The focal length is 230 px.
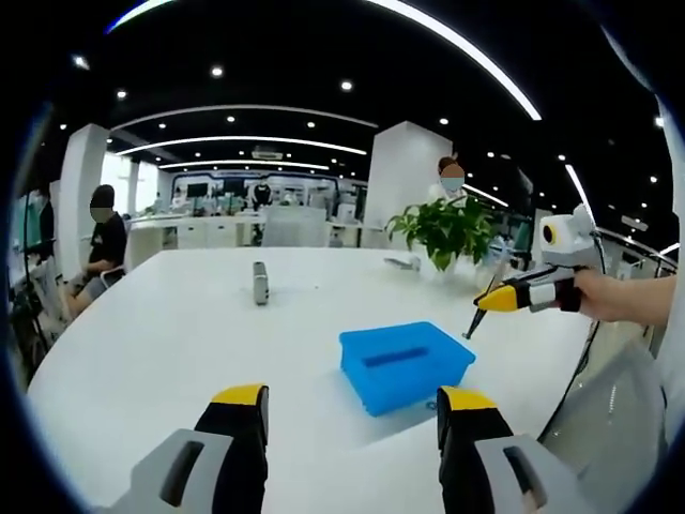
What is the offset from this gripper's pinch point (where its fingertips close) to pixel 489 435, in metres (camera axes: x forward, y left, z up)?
(-0.061, -0.045, 0.002)

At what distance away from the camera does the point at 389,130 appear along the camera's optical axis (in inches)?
123.06

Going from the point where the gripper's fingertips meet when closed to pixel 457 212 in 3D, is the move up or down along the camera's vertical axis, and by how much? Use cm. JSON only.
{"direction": "up", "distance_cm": 29.0}

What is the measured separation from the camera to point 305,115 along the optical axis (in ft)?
10.327

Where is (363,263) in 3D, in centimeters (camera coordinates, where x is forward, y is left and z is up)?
(93.1, -4.0, 5.9)

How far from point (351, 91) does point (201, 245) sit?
9.274 ft

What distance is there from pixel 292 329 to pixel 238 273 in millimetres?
371

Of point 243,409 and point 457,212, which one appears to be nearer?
point 243,409

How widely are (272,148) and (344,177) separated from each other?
182.2 centimetres

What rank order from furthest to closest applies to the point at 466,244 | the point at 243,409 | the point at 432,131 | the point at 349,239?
1. the point at 349,239
2. the point at 432,131
3. the point at 466,244
4. the point at 243,409

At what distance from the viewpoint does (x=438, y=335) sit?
1.139 feet

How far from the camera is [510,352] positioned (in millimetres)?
374

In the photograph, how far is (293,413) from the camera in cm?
22.1

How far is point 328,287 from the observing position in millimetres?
632

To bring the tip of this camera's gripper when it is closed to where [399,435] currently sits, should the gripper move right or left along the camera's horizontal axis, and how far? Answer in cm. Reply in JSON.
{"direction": "right", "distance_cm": 4.8}

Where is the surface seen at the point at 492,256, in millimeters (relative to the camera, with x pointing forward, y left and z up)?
(720, -515, 81)

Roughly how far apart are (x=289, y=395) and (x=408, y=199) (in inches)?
123.67

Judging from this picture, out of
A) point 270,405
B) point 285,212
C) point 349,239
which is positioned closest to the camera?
point 270,405

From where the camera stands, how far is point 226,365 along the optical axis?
0.894 ft

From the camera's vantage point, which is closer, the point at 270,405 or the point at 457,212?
the point at 270,405

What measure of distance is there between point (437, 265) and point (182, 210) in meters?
5.528

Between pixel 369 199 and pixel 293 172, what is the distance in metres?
2.120

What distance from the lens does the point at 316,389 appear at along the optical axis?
0.877 feet

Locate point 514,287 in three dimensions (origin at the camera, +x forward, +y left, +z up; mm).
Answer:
(213, -185, -11)

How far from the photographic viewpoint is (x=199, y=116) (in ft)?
8.108

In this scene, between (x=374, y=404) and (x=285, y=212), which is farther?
(x=285, y=212)

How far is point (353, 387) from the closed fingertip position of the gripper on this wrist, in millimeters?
184
